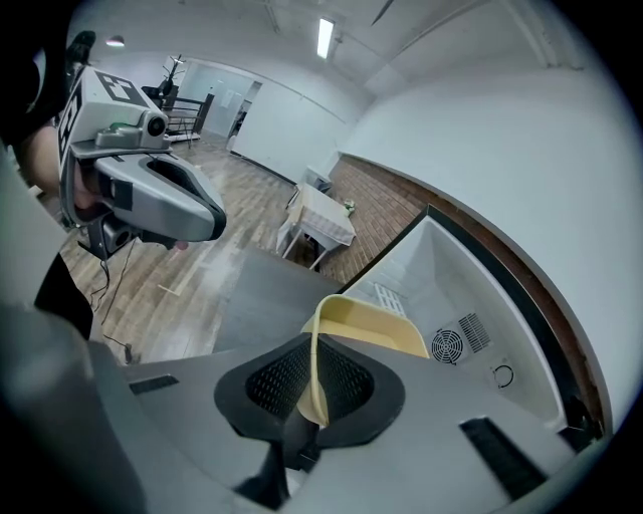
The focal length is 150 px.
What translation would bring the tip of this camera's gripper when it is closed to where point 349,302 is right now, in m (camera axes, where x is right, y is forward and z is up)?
(0.037, 0.042, 0.007)

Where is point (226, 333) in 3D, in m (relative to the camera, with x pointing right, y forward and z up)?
(-0.243, 0.334, -0.199)

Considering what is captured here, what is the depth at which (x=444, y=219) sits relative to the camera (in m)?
0.224

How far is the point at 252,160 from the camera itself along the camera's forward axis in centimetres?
330.7

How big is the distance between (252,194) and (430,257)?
270.0cm

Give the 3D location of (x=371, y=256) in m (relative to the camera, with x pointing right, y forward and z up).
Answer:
(0.407, 1.157, 0.010)

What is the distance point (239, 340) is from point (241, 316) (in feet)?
0.227

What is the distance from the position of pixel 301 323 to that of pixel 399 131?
196.2cm

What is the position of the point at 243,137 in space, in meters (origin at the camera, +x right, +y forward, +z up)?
(-1.898, 2.945, 3.022)

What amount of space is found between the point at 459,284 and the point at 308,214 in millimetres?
1163

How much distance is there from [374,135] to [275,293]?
8.068 feet

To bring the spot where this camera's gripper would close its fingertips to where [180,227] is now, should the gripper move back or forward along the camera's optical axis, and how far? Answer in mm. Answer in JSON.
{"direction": "back", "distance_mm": 30}

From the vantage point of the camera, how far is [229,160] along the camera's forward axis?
285.4 cm

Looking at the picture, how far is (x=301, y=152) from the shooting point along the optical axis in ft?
10.766

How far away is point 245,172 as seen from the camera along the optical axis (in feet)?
9.241

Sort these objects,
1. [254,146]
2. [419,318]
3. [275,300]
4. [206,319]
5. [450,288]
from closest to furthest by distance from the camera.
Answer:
[450,288], [419,318], [275,300], [206,319], [254,146]

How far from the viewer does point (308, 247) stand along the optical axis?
89.08 inches

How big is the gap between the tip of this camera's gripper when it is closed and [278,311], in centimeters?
39.9

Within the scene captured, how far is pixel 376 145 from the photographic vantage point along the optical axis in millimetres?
1587

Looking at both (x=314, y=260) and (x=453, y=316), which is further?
(x=314, y=260)

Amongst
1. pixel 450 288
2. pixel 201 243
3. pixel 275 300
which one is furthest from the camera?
pixel 201 243

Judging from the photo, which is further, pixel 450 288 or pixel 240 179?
pixel 240 179

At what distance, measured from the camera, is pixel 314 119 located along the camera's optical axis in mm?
2837

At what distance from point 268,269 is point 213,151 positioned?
421.4 cm

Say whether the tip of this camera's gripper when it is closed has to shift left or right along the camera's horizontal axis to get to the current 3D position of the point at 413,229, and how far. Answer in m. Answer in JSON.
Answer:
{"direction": "right", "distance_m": 0.205}

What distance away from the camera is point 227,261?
1286mm

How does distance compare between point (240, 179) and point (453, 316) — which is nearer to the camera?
point (453, 316)
